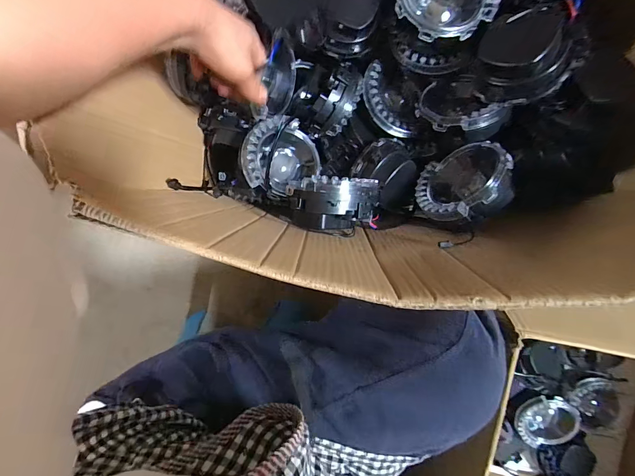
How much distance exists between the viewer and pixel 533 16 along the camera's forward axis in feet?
1.22

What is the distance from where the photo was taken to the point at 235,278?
2.483 ft

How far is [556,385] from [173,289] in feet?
2.81

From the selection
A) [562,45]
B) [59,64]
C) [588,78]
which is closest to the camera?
[59,64]

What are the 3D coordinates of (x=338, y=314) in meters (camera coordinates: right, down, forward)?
(0.021, 0.076, 0.342)

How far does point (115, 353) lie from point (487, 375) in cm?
77.9

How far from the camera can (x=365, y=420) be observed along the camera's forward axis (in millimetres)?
296

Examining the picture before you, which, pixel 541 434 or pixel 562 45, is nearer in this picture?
pixel 562 45

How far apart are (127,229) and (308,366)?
7.79 inches

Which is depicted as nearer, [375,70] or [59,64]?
[59,64]

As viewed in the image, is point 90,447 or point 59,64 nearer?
point 59,64

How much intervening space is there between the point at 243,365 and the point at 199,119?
0.38 metres

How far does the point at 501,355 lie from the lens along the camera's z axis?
1.019 feet

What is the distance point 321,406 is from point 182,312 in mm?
605

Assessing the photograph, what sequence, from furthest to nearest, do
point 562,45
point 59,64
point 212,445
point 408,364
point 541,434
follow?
1. point 541,434
2. point 562,45
3. point 408,364
4. point 212,445
5. point 59,64

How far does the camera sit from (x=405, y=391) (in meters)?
0.29

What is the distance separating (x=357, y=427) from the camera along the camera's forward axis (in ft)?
0.98

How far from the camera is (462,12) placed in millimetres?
412

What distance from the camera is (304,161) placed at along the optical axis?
54.5 cm

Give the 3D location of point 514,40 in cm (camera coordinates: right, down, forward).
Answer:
(22.2, -22.2, 38.6)

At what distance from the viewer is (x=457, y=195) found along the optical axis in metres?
0.44

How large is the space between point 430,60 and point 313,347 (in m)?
0.38

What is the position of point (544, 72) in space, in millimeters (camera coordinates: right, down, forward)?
(246, -178, 371)
